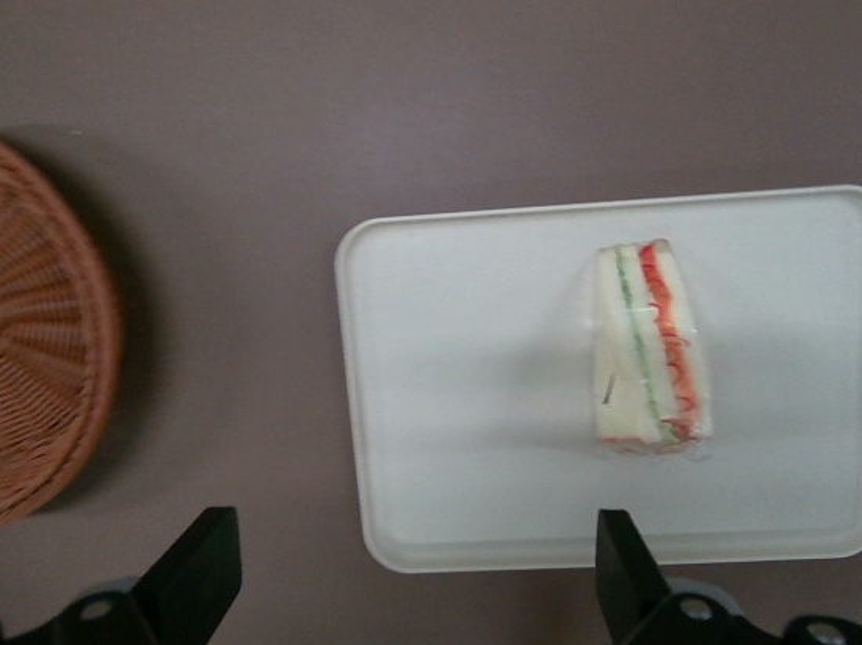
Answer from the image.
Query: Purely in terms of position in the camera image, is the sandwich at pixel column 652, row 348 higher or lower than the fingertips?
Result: Higher
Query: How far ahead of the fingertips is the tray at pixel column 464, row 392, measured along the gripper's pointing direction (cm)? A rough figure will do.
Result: 28 cm
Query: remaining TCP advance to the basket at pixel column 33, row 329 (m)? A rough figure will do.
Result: 0.29 m
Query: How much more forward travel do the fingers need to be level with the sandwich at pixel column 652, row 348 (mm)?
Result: 214 mm
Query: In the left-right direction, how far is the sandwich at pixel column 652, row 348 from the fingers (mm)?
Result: 127 mm to the right
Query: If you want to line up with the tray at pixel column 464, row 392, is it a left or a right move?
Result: Right
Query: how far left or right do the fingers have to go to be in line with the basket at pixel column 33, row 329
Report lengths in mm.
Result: 306 mm to the left
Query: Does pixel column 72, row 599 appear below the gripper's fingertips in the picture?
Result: Yes
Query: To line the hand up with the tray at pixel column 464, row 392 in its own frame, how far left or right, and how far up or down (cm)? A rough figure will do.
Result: 1 cm to the right; 5 cm down
